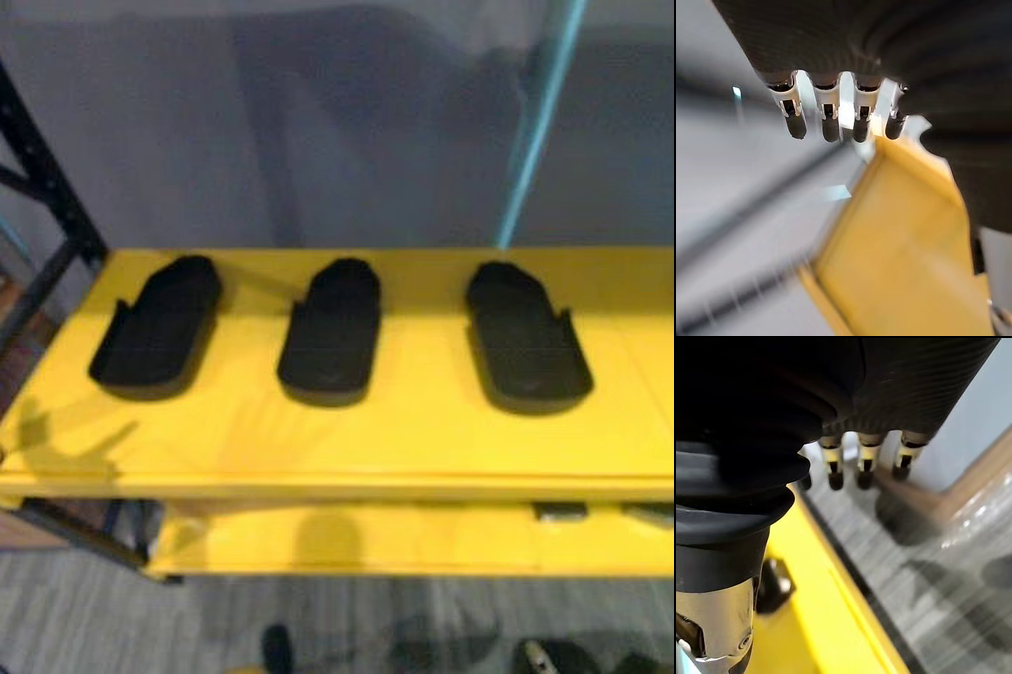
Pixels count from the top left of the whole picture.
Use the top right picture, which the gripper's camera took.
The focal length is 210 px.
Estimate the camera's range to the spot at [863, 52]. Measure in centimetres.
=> About 6.8 cm
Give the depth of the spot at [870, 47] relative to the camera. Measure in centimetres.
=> About 6.3 cm
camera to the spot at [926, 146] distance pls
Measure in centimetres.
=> About 7.1 cm
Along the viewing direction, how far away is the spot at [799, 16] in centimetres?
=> About 6.2 cm
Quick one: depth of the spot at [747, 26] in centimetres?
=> About 6.8 cm
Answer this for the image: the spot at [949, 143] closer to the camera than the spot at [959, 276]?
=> Yes
